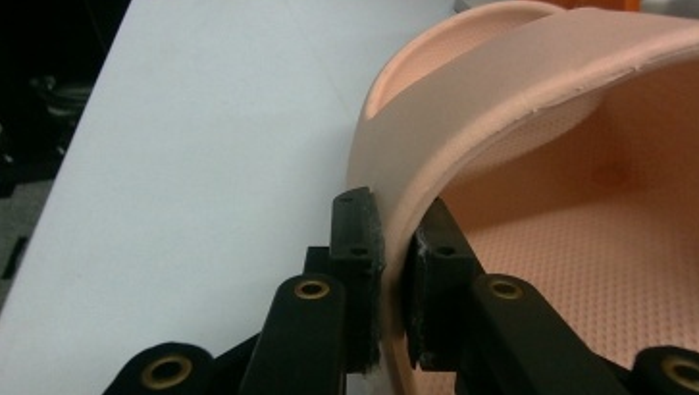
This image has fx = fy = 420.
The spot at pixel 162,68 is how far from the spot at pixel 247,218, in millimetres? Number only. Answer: 155
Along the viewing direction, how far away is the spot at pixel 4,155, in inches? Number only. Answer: 40.9
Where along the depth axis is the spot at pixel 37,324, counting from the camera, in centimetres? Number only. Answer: 15.2
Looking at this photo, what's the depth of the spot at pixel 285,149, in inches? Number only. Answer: 8.8
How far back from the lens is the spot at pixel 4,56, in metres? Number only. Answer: 0.925
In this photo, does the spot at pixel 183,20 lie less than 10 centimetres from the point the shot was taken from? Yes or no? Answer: no
